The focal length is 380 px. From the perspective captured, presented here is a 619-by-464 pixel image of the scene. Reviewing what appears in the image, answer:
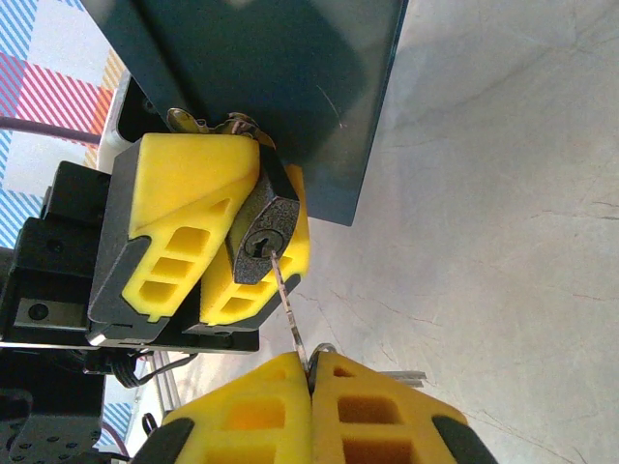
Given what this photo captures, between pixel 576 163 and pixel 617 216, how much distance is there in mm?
24

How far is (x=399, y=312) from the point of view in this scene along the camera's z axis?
0.194 meters

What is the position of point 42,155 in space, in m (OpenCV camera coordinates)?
(-0.372, -0.111, 0.533)

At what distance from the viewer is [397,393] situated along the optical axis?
70mm

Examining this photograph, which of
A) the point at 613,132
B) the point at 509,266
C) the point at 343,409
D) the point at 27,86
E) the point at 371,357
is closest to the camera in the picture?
the point at 343,409

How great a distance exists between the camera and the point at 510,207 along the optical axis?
0.155 metres

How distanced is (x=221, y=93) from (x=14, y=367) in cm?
19.4

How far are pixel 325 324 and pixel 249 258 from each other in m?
0.148

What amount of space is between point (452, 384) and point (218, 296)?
10.8 cm

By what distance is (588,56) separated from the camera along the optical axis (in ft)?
0.460

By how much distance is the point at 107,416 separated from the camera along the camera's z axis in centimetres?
68.3

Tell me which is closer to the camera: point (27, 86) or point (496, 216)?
point (496, 216)

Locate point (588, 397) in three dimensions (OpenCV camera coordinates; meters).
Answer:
(0.091, 0.053, 0.120)

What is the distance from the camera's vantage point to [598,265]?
0.410 ft

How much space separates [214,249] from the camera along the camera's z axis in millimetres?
111

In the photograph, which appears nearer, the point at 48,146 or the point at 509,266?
the point at 509,266

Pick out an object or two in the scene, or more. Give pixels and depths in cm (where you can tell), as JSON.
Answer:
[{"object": "padlock", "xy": [262, 236], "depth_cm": 10.6}, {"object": "key", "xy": [285, 306]}]

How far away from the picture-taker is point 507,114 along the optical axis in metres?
0.164
